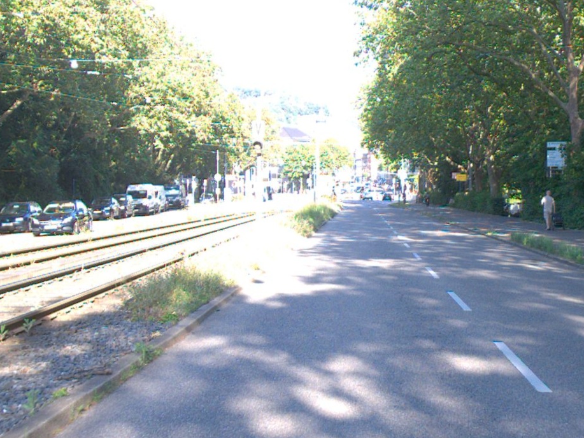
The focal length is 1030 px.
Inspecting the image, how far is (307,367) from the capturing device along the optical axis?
31.5ft

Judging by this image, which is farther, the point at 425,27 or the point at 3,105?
the point at 3,105

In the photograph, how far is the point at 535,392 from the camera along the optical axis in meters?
8.26

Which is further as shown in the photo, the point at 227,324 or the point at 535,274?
the point at 535,274

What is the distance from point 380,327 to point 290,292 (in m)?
4.72

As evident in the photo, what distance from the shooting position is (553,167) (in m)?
50.3

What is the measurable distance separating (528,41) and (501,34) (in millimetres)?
2201

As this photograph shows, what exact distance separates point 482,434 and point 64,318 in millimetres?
7547

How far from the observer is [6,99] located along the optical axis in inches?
2683

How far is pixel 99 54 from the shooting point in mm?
60400

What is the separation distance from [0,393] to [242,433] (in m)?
2.30

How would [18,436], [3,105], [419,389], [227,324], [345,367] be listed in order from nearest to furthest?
[18,436], [419,389], [345,367], [227,324], [3,105]

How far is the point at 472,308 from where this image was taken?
48.4 feet

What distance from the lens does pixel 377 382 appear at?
343 inches

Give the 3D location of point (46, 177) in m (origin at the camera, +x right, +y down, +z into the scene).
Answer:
(-16.15, -2.64, 69.34)

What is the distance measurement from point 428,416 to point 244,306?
24.8ft

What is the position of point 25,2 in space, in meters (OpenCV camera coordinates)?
(-12.48, -9.70, 49.29)

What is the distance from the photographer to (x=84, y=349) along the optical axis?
10415 mm

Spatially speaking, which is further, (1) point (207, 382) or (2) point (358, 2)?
(2) point (358, 2)

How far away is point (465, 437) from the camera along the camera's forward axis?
679 cm

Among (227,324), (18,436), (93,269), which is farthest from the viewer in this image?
(93,269)

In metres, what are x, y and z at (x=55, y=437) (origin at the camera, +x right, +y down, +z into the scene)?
(-1.49, 1.31, 6.68)

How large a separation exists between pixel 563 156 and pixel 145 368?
39428 mm
